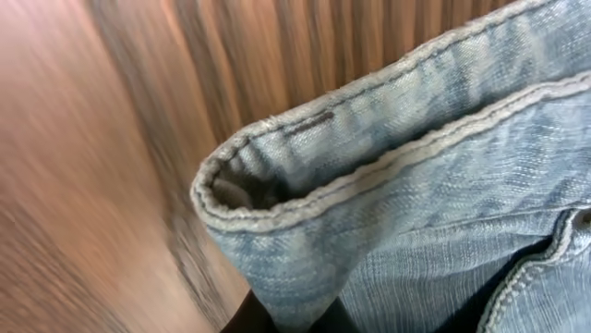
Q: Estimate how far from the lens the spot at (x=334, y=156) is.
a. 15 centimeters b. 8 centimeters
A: b
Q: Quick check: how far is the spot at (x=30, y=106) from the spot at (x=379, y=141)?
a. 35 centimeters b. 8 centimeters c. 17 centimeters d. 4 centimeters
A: b
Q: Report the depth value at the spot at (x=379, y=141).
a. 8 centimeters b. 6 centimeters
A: a
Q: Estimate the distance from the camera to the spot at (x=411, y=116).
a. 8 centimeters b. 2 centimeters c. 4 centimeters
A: a
